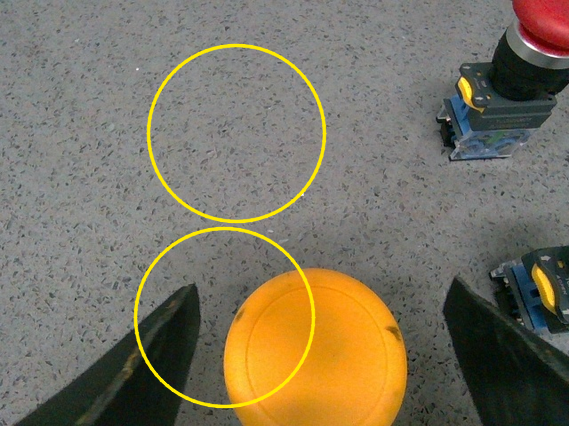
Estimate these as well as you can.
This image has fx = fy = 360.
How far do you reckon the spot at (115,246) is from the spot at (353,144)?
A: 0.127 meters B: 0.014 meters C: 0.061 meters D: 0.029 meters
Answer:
A
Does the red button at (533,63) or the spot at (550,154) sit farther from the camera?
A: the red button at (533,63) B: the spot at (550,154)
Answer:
B
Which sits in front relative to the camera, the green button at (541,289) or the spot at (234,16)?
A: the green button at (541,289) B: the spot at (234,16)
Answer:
A
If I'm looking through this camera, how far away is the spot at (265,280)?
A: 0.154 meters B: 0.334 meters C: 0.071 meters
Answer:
A
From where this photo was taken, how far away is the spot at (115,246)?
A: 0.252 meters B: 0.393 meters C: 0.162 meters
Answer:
C
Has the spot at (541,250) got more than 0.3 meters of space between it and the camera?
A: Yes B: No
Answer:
B
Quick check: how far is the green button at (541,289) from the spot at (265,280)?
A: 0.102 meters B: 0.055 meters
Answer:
A
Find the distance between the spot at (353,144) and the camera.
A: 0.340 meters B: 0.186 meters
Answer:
B
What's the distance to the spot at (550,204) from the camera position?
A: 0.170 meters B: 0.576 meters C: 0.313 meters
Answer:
A
